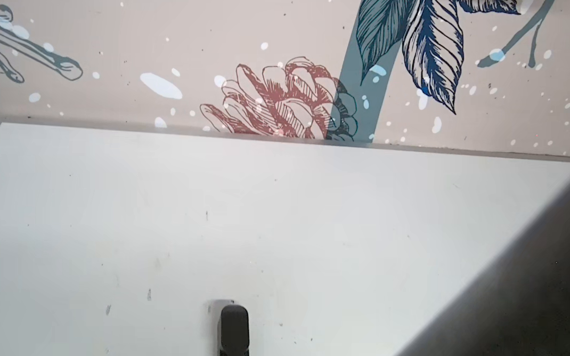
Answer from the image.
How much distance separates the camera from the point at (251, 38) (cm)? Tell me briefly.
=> 52.3 centimetres.
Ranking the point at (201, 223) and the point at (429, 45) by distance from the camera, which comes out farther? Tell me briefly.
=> Looks like the point at (429, 45).
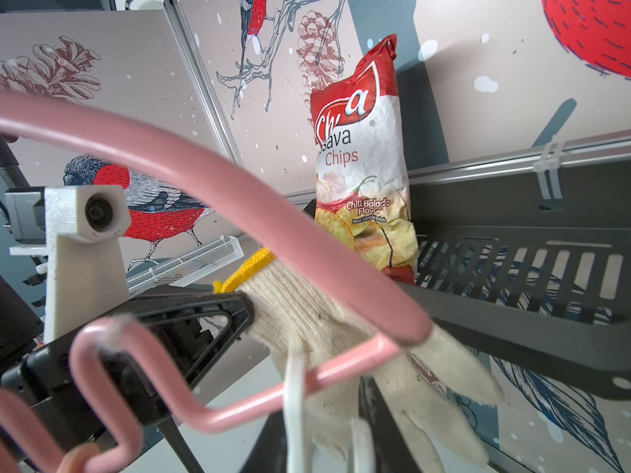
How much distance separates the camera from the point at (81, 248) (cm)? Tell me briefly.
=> 16.4 centimetres.
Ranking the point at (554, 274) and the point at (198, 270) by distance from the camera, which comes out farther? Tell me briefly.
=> Looks like the point at (198, 270).
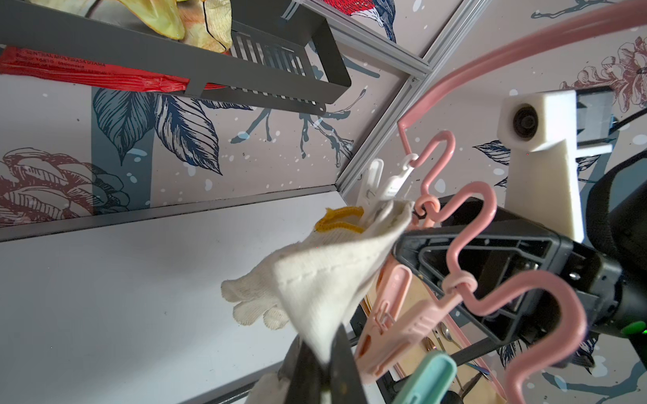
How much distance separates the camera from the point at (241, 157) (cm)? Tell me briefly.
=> 60.3 centimetres.
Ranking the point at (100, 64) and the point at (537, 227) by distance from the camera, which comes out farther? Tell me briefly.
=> Looks like the point at (100, 64).
